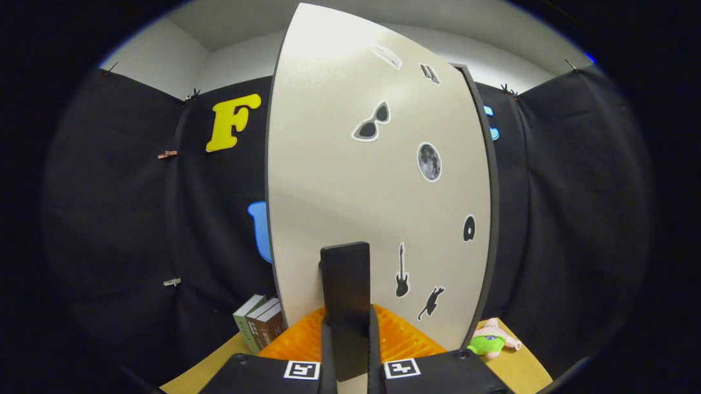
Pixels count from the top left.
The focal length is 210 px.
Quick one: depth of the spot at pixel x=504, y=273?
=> The spot at pixel x=504, y=273 lies at roughly 0.700 m from the camera.
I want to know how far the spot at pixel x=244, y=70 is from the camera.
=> From where the picture was taken, the spot at pixel x=244, y=70 is about 0.854 m away.
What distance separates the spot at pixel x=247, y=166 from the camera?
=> From where the picture was taken, the spot at pixel x=247, y=166 is about 0.742 m away.
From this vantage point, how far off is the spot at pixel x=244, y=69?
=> Measured from the camera, the spot at pixel x=244, y=69 is 0.854 m away.
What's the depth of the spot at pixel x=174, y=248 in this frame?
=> The spot at pixel x=174, y=248 appears at a camera distance of 0.697 m.
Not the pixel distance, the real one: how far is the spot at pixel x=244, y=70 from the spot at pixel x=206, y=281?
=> The distance of the spot at pixel x=244, y=70 from the spot at pixel x=206, y=281 is about 1.218 m.
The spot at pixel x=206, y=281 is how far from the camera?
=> From where the picture was taken, the spot at pixel x=206, y=281 is about 0.683 m away.
